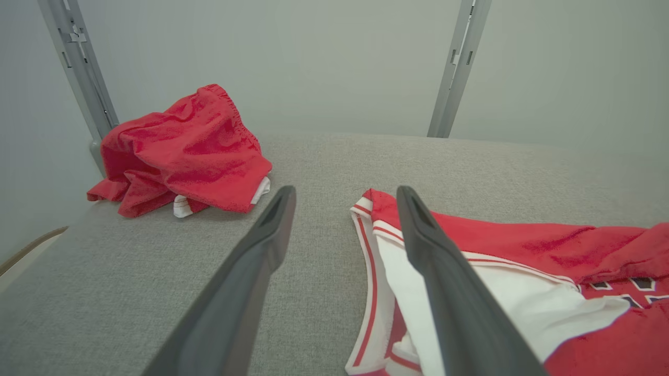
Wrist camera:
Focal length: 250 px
### Width of the garment at 184,153 please. [centimeters]
About 11.4 cm

### Give me the longest visible dimension of the garment at 184,153. [centimeters]
About 18.1 cm

